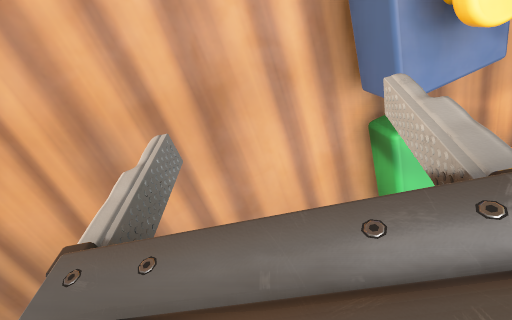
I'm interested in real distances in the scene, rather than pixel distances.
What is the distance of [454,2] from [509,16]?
0.103 ft

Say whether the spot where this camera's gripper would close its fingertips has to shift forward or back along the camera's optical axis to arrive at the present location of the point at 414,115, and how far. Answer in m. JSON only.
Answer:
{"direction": "back", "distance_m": 0.045}

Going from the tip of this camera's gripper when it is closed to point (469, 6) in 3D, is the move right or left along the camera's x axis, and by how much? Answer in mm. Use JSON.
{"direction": "right", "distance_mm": 103}

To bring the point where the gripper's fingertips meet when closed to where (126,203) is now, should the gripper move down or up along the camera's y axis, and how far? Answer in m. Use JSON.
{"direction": "down", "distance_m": 0.036}

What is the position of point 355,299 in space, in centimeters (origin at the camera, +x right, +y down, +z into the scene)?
(1.6, 2.3, 4.8)

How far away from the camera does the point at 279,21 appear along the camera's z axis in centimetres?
21.6

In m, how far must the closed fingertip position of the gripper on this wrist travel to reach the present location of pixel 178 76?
0.100

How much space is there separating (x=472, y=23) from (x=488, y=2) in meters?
0.012

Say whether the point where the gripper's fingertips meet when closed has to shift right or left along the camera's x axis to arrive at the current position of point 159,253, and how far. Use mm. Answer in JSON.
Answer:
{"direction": "left", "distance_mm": 32}

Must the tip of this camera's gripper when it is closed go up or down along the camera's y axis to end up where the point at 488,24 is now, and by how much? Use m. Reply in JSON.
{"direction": "up", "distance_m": 0.055}

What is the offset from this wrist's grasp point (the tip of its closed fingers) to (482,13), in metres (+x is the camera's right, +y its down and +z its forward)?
(0.111, -0.059, 0.003)

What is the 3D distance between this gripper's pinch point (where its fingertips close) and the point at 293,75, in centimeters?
10.2

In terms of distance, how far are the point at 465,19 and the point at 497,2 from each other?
0.015 m

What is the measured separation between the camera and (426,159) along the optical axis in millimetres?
103

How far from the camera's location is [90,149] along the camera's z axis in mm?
220

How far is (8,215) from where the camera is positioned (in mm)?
225

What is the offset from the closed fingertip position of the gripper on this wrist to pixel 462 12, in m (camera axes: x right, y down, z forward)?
(0.104, -0.061, 0.007)

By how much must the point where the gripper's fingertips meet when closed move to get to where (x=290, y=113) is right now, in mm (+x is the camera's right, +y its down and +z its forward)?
(21, -21, 100)

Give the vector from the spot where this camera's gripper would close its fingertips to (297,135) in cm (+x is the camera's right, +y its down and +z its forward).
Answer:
(2.9, -0.3, 11.1)

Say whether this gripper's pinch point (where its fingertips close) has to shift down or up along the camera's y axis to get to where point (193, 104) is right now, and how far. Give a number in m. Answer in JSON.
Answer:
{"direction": "up", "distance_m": 0.024}
